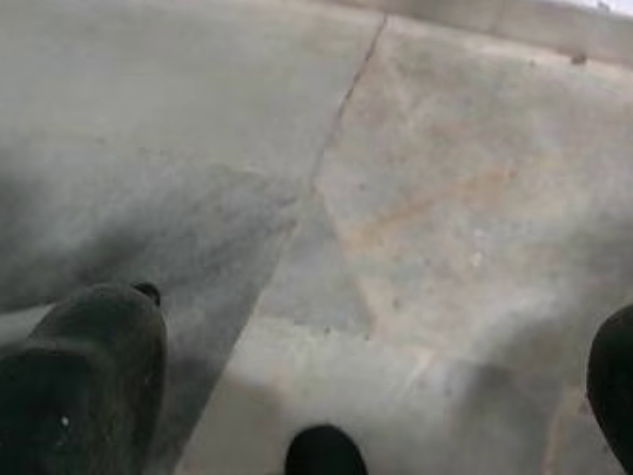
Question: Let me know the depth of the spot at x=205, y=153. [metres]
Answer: 0.677 m

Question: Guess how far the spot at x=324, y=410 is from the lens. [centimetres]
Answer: 63.7 cm

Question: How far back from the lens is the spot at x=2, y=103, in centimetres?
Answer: 69.2 cm

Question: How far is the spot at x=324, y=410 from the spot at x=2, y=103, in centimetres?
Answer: 40.0 cm

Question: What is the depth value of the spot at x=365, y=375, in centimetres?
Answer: 64.2 cm

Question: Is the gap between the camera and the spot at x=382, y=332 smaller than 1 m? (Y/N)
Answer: Y

